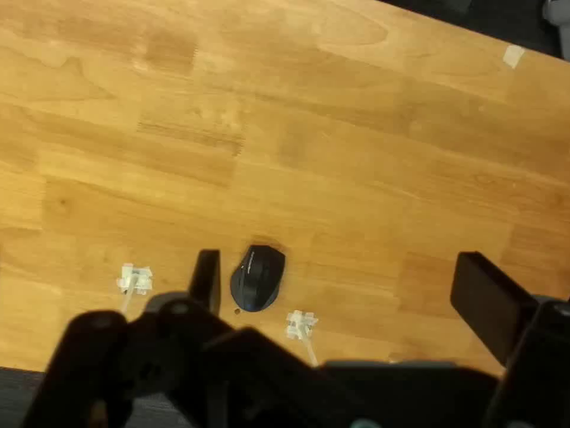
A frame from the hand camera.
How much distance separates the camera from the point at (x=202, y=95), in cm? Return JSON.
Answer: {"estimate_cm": 53.9}
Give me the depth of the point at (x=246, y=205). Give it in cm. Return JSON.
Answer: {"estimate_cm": 59.2}
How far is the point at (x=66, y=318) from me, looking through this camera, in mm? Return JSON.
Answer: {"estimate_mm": 597}
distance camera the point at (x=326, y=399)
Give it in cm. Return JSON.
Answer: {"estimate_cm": 7.5}
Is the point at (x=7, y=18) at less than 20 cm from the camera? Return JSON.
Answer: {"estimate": false}
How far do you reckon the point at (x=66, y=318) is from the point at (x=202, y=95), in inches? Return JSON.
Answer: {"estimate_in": 14.4}
